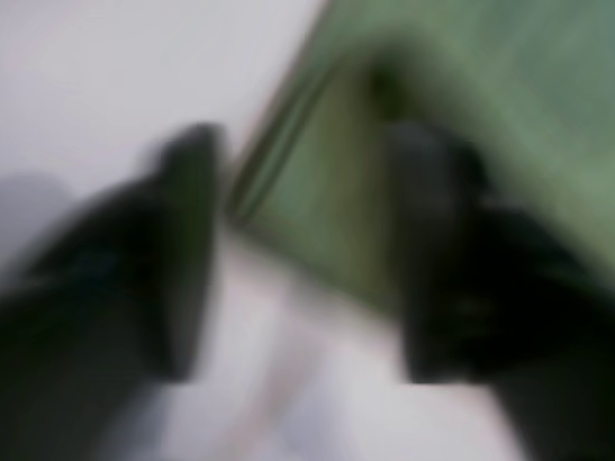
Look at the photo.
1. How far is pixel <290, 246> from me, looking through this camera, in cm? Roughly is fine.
19 cm.
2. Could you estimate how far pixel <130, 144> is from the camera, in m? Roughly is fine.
0.18 m.
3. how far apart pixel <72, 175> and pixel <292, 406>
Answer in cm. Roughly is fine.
9 cm.
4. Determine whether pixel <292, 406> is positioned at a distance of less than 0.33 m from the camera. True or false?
True.
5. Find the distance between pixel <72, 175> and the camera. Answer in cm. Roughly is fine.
17 cm.
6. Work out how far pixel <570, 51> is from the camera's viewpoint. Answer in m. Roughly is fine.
0.25 m.
